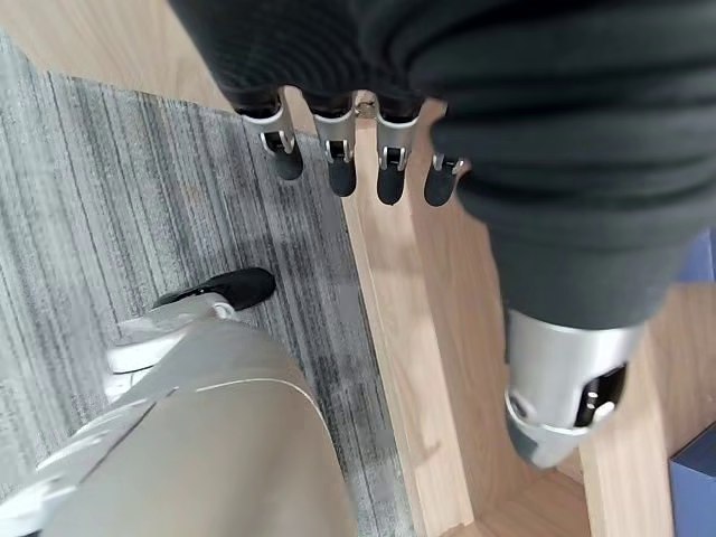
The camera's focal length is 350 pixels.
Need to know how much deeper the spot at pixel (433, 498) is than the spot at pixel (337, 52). 60.0 cm
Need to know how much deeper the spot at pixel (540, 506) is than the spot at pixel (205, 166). 10.8 cm
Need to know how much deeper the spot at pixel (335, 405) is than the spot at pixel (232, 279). 9.8 cm
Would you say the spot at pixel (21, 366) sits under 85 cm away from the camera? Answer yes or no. yes
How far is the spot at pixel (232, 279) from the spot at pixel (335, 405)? 30.3 cm
